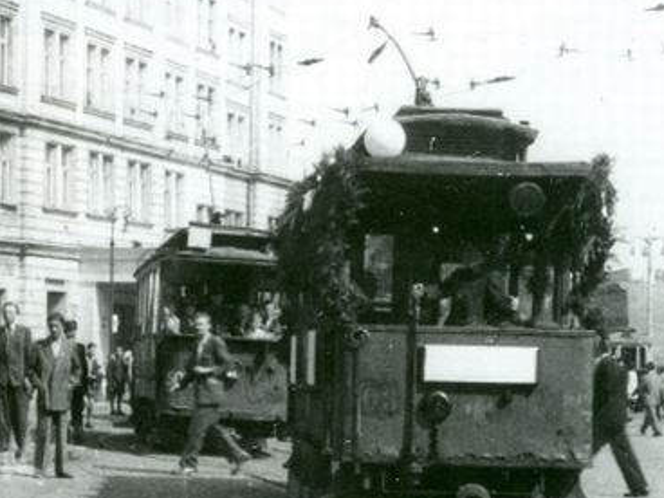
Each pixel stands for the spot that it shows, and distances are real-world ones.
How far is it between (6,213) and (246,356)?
22592 millimetres

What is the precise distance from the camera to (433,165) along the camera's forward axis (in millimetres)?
13817

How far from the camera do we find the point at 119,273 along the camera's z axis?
49.7m

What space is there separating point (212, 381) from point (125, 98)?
101 ft

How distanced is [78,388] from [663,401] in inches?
1239

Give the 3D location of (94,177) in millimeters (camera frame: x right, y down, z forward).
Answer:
(-6719, -2025, 51733)

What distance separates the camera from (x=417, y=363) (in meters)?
13.6

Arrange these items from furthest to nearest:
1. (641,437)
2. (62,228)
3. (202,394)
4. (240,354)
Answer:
(62,228), (641,437), (240,354), (202,394)

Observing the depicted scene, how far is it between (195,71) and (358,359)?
37596 millimetres

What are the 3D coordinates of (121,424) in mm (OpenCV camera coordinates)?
(-4166, 3490, 36145)

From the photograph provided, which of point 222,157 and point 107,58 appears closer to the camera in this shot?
point 107,58

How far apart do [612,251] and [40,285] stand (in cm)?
3330

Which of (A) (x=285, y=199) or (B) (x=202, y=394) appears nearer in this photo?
(A) (x=285, y=199)

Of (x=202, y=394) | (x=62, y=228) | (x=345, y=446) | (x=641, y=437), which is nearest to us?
(x=345, y=446)

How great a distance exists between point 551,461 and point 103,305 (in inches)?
1541

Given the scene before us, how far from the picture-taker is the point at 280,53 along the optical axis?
2343 inches

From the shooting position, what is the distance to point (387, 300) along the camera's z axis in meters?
14.4

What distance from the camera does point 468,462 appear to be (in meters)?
13.6

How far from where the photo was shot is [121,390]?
42464 mm

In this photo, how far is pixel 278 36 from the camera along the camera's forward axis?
55311 millimetres

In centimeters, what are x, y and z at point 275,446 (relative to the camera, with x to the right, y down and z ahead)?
(-89, 311, 2875)

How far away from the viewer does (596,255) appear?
1427 cm
